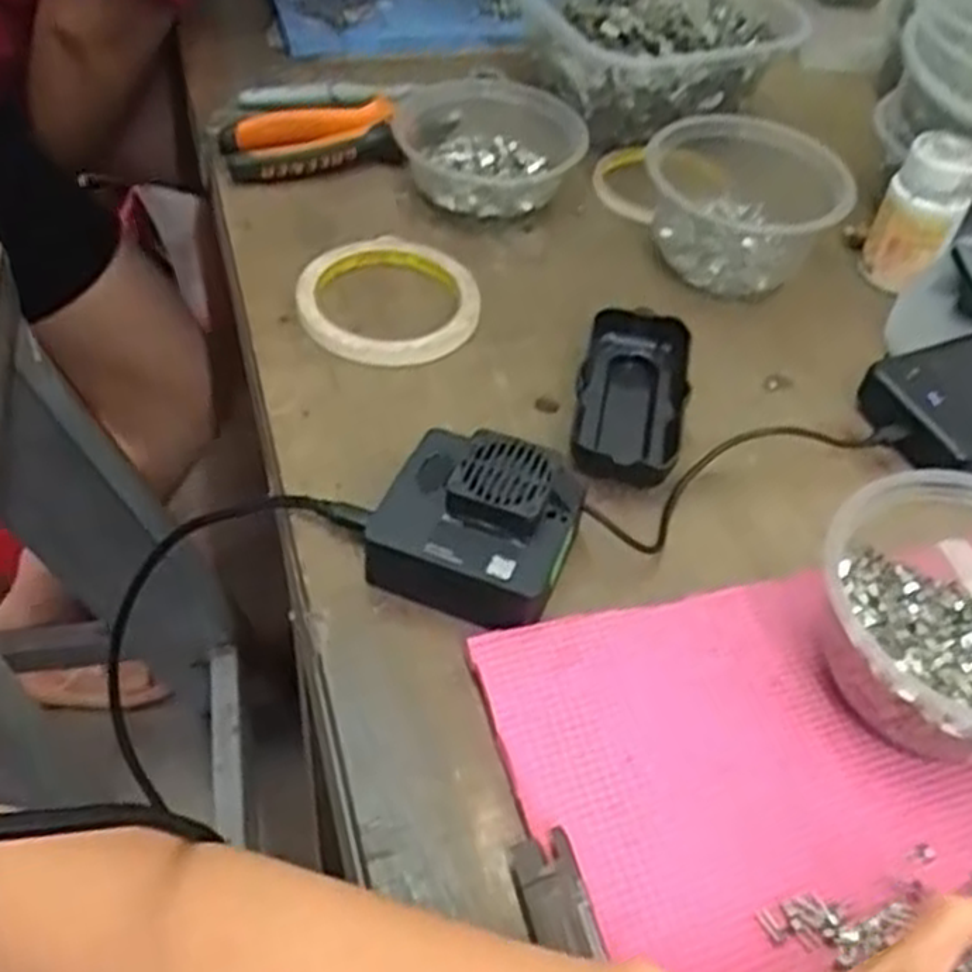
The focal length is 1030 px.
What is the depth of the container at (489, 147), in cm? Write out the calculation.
Opposite edges: (393, 135), (589, 135)
True size ≈ 12.3 cm
Size in the image = 589 − 393 = 196 px
Depth = focal length × true size ÷ size in the image = 1030 × 12.3 ÷ 196 = 64.6 cm
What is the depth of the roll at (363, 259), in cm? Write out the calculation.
Opposite edges: (295, 301), (481, 301)
True size ≈ 10.1 cm
Size in the image = 481 − 295 = 186 px
Depth = focal length × true size ÷ size in the image = 1030 × 10.1 ÷ 186 = 55.9 cm
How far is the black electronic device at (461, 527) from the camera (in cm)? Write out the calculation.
Opposite edges: (386, 491), (565, 561)
True size ≈ 8.2 cm
Size in the image = √((565 − 386)² + (561 − 491)²) = 192 px
Depth = focal length × true size ÷ size in the image = 1030 × 8.2 ÷ 192 = 44.0 cm
